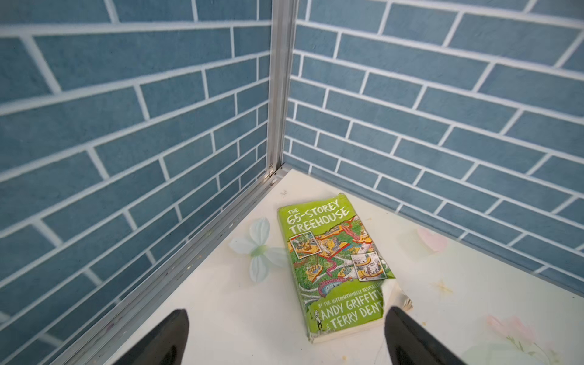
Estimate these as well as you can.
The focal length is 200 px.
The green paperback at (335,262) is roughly 0.13 m across.
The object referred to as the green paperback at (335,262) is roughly 0.19 m long.
